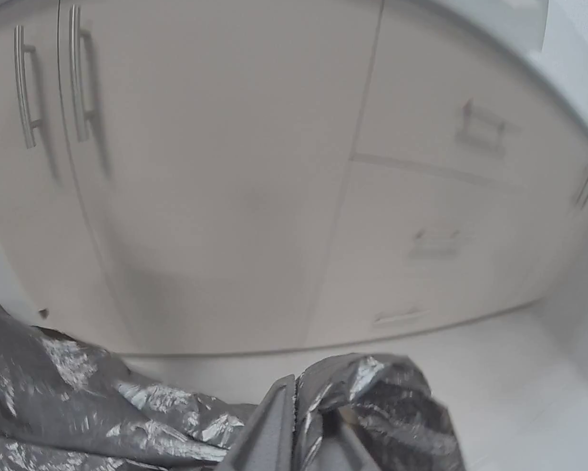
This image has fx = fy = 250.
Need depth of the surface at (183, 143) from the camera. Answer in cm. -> roughly 28.1 cm
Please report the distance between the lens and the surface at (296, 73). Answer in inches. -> roughly 10.3 in
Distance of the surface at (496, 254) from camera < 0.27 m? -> no
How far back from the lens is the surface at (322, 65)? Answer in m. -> roughly 0.261 m
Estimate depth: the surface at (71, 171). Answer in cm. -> roughly 25.7 cm
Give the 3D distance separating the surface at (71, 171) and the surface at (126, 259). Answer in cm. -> roughly 15.8 cm
